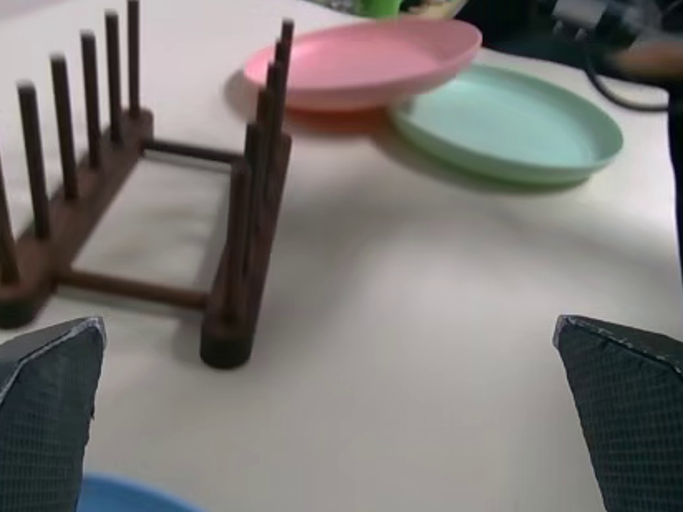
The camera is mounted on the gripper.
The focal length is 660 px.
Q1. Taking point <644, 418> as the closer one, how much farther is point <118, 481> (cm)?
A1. 12.0

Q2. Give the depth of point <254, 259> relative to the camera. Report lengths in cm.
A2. 33.4

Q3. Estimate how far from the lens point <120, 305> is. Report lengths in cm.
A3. 31.1

